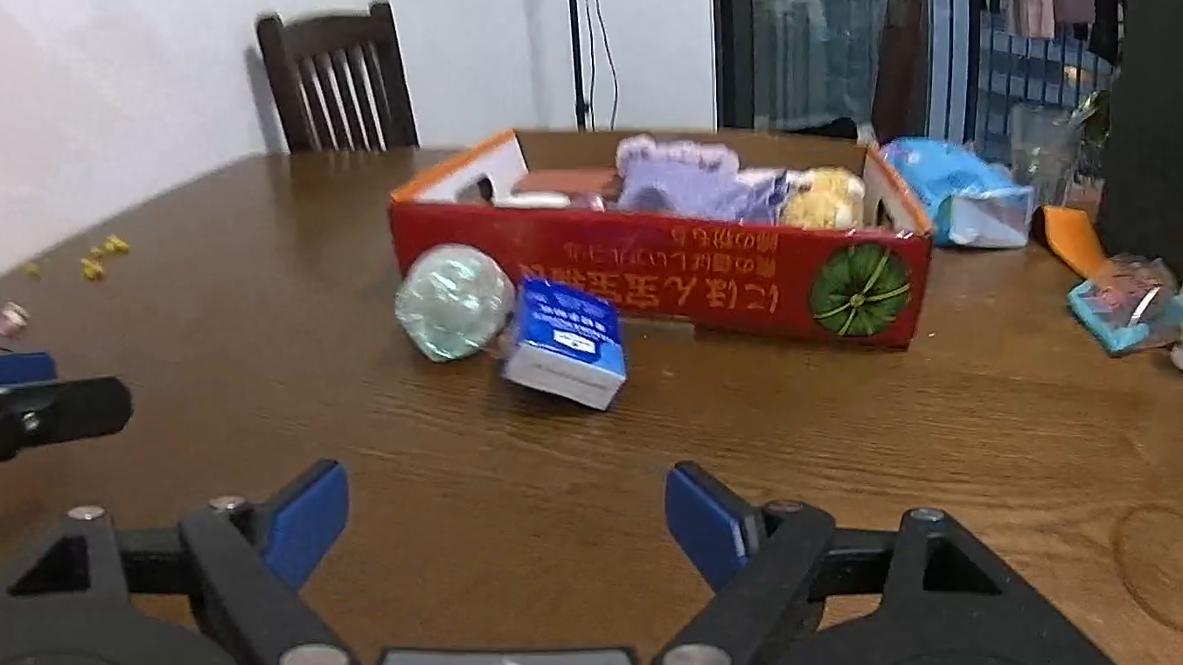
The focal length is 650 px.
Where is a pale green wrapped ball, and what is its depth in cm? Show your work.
Position in the image: (455, 301)
Endpoints: (411, 343), (494, 260)
Span in the image = sqrt((494 - 411)^2 + (343 - 260)^2) = 117 px
Physical span: about 6.4 cm
Distance = focal length * physical span / span in the image = 650 * 6.4 / 117 = 35.6 cm
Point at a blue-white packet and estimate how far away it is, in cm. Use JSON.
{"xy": [569, 349], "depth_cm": 29.4}
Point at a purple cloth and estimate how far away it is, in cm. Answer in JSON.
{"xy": [683, 183], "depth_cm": 44.5}
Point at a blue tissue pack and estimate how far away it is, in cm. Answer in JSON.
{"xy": [963, 196], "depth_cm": 41.6}
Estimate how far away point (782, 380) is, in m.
0.31
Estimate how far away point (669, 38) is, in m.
1.79
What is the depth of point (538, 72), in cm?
201.4
